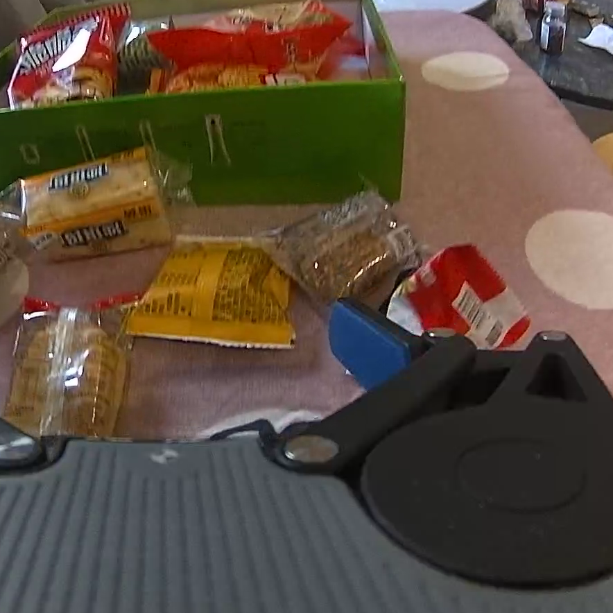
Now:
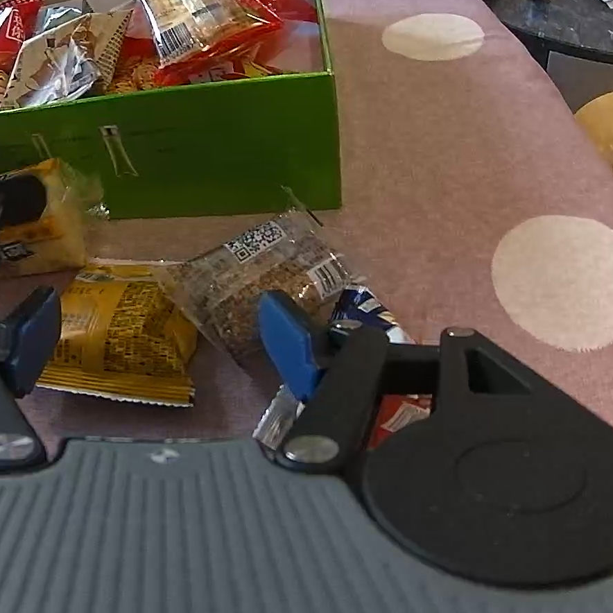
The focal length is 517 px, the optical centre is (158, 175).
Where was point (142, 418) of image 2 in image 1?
[245, 362]
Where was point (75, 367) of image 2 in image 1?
[184, 317]
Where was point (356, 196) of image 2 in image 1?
[410, 192]
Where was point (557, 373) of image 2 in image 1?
[585, 324]
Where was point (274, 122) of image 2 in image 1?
[354, 119]
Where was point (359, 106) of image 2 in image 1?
[406, 123]
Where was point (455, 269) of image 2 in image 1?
[496, 247]
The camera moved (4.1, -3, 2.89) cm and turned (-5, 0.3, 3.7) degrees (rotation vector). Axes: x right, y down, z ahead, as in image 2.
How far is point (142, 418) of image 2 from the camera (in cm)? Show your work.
Match in image 1: (245, 362)
Lens distortion: too large to triangulate
Depth ≈ 16.1 cm
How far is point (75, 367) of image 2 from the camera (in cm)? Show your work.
Match in image 1: (184, 317)
Lens distortion: too large to triangulate
Depth ≈ 17.2 cm
